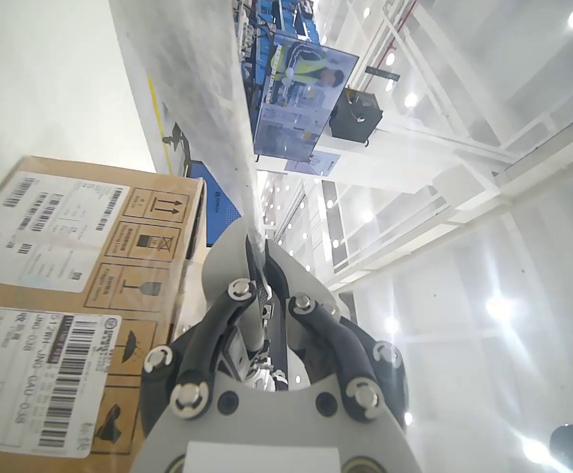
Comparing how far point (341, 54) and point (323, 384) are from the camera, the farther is point (341, 54).
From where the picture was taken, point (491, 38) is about 12.4ft away.
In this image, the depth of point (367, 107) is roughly 11.3ft.
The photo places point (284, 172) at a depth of 13.9ft.
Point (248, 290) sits 0.3ft from the camera.
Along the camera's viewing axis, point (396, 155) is 13.7ft out.
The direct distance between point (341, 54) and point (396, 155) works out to 8.5ft.
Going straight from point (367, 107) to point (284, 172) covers 5.5ft.
